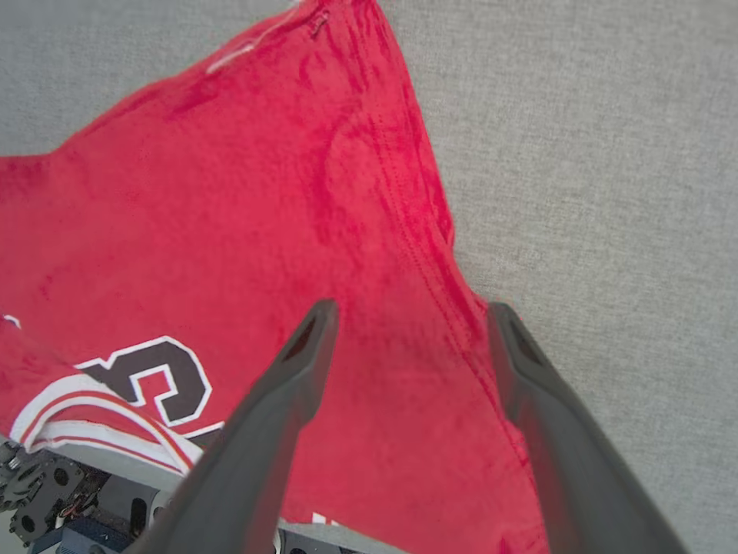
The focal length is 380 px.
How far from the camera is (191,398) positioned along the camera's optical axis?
187mm

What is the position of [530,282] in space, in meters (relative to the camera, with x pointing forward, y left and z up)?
(0.174, -0.077, -0.003)

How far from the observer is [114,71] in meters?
0.201

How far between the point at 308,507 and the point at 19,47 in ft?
0.966

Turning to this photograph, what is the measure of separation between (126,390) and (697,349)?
27.5cm

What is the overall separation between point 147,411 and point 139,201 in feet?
0.344

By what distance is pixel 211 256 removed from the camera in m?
0.189

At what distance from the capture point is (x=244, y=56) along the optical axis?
0.182 m

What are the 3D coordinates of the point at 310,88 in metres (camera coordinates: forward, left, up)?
(0.178, 0.028, 0.089)

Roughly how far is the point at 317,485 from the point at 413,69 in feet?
0.669

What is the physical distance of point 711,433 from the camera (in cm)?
16.8

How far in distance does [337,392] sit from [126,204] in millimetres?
142

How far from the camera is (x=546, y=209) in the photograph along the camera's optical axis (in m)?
0.170

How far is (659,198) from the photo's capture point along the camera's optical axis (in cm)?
16.1

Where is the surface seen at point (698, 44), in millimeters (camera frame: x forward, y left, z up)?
(155, -150, 107)

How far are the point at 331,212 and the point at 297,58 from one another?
0.247ft

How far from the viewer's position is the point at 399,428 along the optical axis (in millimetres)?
173

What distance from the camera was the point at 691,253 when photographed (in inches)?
6.35
